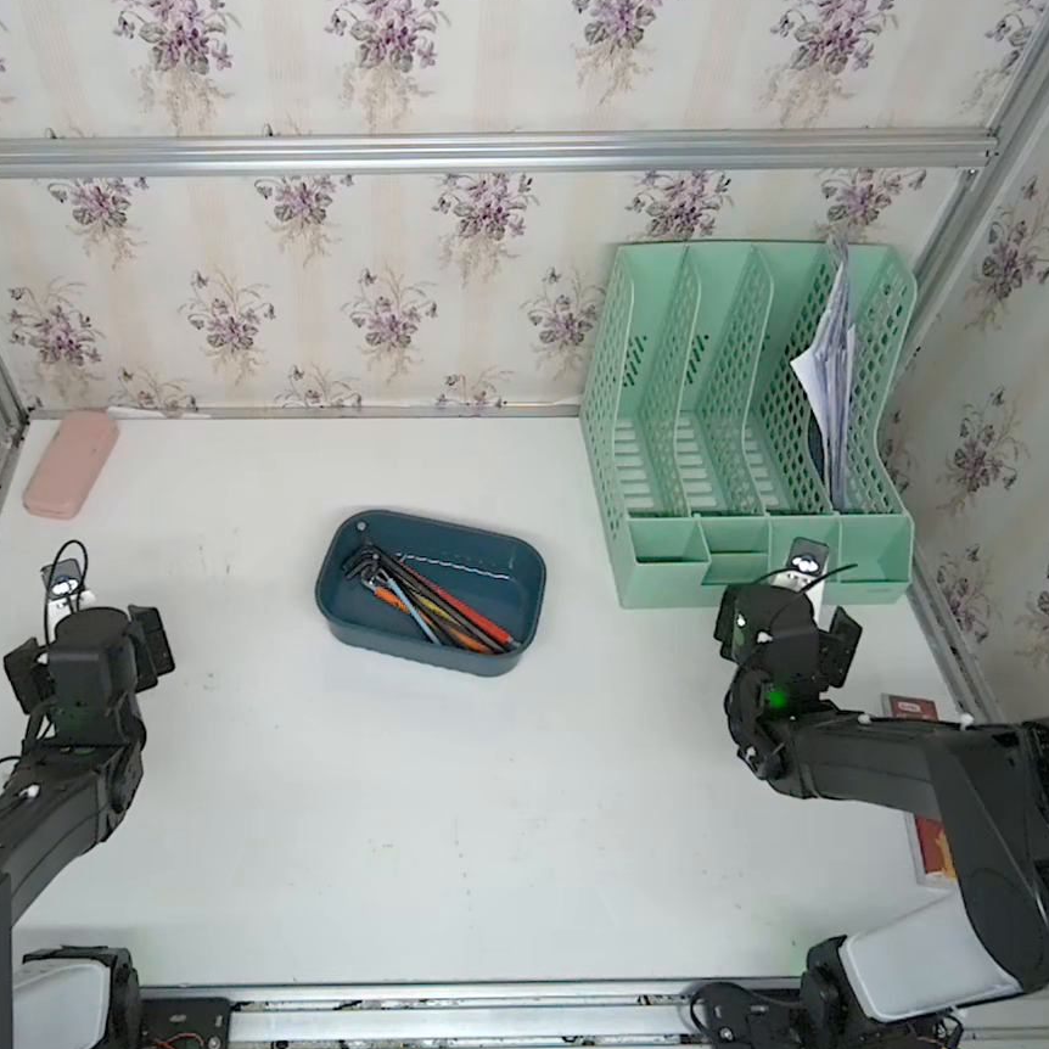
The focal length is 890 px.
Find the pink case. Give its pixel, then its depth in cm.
(80, 446), 115.7 cm
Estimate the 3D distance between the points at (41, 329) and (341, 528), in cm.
49.6
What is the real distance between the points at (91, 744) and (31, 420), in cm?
68.1
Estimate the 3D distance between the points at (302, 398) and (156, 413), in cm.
20.9
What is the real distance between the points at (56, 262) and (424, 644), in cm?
64.3
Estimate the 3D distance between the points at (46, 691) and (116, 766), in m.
0.17
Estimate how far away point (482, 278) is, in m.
1.13
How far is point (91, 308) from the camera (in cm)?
114.0
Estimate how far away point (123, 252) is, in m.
1.08
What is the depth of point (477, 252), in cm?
109.9
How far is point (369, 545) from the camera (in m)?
1.05
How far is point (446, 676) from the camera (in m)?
0.98
